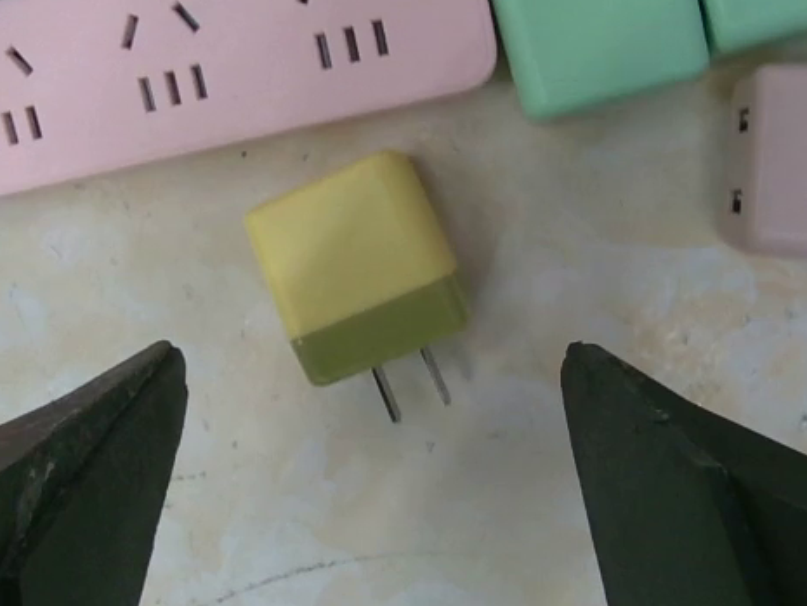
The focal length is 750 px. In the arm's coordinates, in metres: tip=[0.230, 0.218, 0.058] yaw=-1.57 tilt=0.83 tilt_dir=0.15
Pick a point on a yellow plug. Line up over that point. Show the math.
Yellow plug: pixel (356, 268)
Spot straight below the gripper: (392, 341)
Gap right in the picture: about -0.009 m
Gap up in the picture: about 0.017 m
Picture right, in the arm's axes = (cos(yaw), sin(yaw)) = (cos(-1.57), sin(-1.57)) = (0.001, -1.000)
Picture up, in the arm's axes = (-sin(yaw), cos(yaw)) = (1.000, 0.001)
Move = gap right * picture right + gap up * picture up = -0.009 * (0.001, -1.000) + 0.017 * (1.000, 0.001) = (0.017, 0.009) m
Goal = tip + move = (0.230, 0.218) + (0.017, 0.009) = (0.247, 0.227) m
Distance to move = sqrt(0.017^2 + 0.009^2) = 0.019 m
Lined up already (within 0.02 m)? 0.019 < 0.02, so yes
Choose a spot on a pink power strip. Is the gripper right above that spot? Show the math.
Pink power strip: pixel (78, 92)
Spot straight below the gripper: (392, 341)
Gap right in the picture: about -0.073 m
Gap up in the picture: about 0.056 m
Picture right, in the arm's axes = (cos(yaw), sin(yaw)) = (cos(-1.57), sin(-1.57)) = (0.001, -1.000)
Picture up, in the arm's axes = (-sin(yaw), cos(yaw)) = (1.000, 0.001)
Move = gap right * picture right + gap up * picture up = -0.073 * (0.001, -1.000) + 0.056 * (1.000, 0.001) = (0.056, 0.073) m
Goal = tip + move = (0.230, 0.218) + (0.056, 0.073) = (0.286, 0.291) m
Distance to move = sqrt(0.056^2 + 0.073^2) = 0.092 m
Lined up (within 0.02 m)? 0.092 >= 0.02, so no
